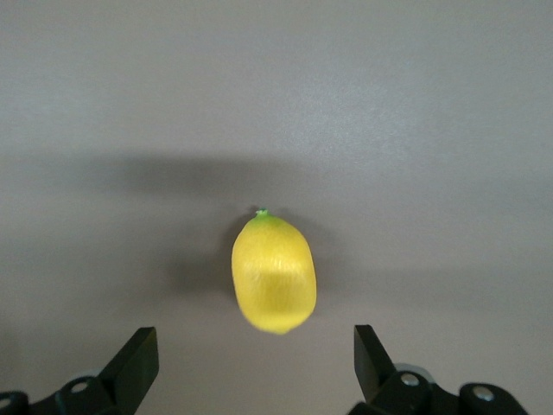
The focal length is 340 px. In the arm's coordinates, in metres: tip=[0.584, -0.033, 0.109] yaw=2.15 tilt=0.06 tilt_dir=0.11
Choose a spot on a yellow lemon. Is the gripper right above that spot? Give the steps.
Yellow lemon: at (274, 273)
Going straight down, the gripper lands at: (263, 282)
Offset right in the picture ≈ 0.006 m
Offset up in the picture ≈ 0.006 m
Picture right, in the arm's axes = (cos(yaw), sin(yaw)) = (cos(2.15), sin(2.15)) = (-0.547, 0.837)
Picture up, in the arm's axes = (-sin(yaw), cos(yaw)) = (-0.837, -0.547)
Move = offset right * picture right + offset up * picture up = 0.006 * (-0.547, 0.837) + 0.006 * (-0.837, -0.547) = (-0.008, 0.002) m
New position = tip + move = (0.584, -0.033) + (-0.008, 0.002) = (0.576, -0.031) m
Length of the move = sqrt((-0.008)^2 + 0.002^2) = 0.008 m
Lined up (within 0.02 m)? 0.008 < 0.02, so yes
